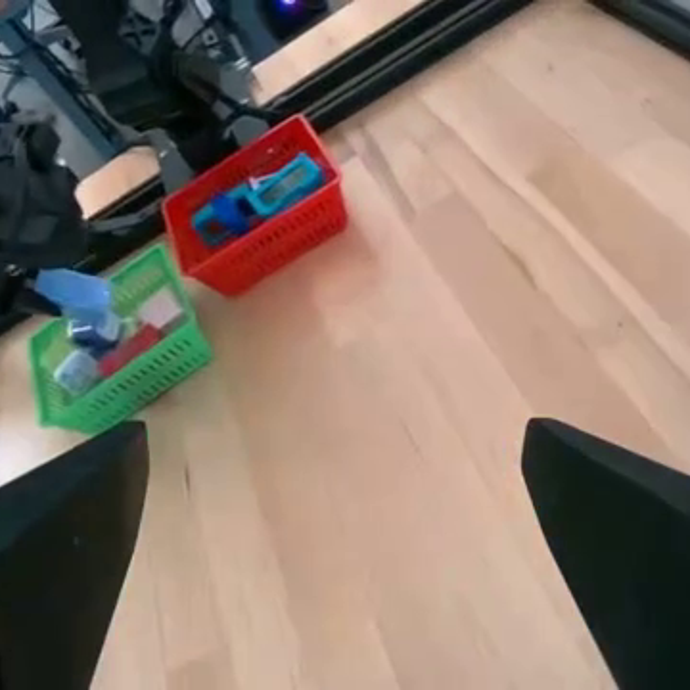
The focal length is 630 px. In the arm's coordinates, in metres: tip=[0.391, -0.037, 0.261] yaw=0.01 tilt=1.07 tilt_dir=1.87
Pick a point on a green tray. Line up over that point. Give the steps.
Green tray: pixel (85, 413)
Going straight down, the gripper lands at: (558, 676)
Error right in the image: about -0.308 m
Error up in the image: about 0.201 m
Image right, in the arm's axes = (cos(yaw), sin(yaw)) = (cos(0.01), sin(0.01)) = (1.000, 0.010)
Image up, in the arm's axes = (-sin(yaw), cos(yaw)) = (-0.010, 1.000)
Move = error right * image right + error up * image up = -0.308 * (1.000, 0.010) + 0.201 * (-0.010, 1.000) = (-0.310, 0.198) m
Goal = tip + move = (0.391, -0.037) + (-0.310, 0.198) = (0.081, 0.161) m
Distance to move = sqrt((-0.310)^2 + 0.198^2) = 0.368 m
Lined up before moving (within 0.02 m)? 0.368 >= 0.02, so no
